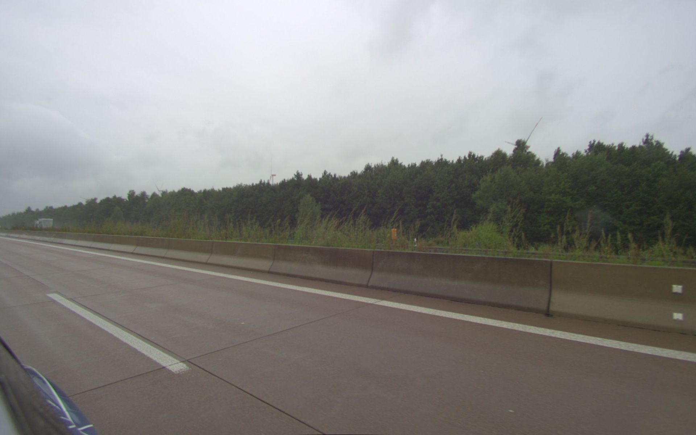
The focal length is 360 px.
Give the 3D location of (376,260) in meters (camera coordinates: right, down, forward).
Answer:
(0.74, 0.95, 7.95)

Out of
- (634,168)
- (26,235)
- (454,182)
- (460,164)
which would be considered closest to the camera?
(26,235)

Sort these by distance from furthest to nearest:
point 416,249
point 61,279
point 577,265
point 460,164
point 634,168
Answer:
point 460,164 > point 634,168 > point 61,279 > point 416,249 > point 577,265

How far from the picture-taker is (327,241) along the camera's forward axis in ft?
35.8

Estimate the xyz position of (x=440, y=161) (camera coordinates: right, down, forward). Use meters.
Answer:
(18.00, -9.83, 66.38)

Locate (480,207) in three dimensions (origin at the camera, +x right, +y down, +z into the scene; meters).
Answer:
(19.94, -1.21, 52.28)

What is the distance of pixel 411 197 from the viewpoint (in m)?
61.2

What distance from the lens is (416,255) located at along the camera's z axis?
7312 mm

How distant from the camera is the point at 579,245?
707 cm

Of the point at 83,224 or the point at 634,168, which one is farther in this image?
the point at 634,168

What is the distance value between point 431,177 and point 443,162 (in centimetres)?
772

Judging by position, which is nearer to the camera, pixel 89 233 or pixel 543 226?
pixel 89 233

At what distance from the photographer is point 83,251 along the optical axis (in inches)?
798

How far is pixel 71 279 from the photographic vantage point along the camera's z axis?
31.8 feet

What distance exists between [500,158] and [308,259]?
206 ft

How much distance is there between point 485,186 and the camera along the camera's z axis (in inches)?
2013

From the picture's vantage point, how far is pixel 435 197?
189ft

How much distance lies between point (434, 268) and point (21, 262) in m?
16.4

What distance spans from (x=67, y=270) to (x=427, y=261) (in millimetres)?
11481

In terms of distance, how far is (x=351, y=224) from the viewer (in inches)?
364

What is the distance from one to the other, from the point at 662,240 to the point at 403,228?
5.52 m

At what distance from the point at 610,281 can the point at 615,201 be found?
4867cm

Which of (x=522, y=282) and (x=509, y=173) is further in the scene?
(x=509, y=173)
